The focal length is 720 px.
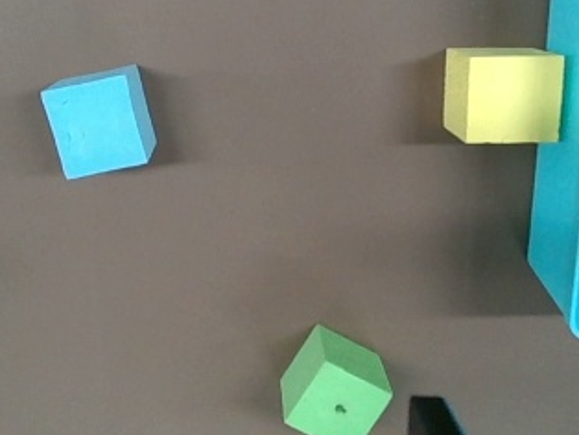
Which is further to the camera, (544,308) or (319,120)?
(544,308)

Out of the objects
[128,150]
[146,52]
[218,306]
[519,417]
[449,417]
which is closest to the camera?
[449,417]

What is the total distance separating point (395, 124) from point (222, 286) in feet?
0.616

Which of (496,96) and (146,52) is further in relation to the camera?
(146,52)

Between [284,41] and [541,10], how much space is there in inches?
7.50

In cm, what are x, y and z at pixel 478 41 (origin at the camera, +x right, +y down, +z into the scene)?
(14.0, -13.1, 52.8)

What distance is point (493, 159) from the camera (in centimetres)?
55.8

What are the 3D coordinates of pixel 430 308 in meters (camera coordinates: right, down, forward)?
(0.114, 0.073, 0.596)

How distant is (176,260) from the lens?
570mm

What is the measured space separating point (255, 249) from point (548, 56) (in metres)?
0.258

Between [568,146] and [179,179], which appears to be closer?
[568,146]

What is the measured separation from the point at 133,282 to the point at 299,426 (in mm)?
170

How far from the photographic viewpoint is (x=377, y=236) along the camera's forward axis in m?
0.573

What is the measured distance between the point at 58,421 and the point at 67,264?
0.143 metres

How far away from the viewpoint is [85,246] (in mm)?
561

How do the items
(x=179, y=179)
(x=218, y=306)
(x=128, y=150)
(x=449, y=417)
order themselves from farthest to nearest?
(x=218, y=306)
(x=179, y=179)
(x=128, y=150)
(x=449, y=417)

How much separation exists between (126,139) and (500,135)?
25.4 centimetres

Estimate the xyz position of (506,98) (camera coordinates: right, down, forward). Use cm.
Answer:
(14.5, -8.1, 48.2)

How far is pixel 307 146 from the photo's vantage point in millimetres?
546

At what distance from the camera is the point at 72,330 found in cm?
58.4

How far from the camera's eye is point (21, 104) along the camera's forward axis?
0.522 meters

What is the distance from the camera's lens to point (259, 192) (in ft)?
1.823

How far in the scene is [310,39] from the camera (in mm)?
520
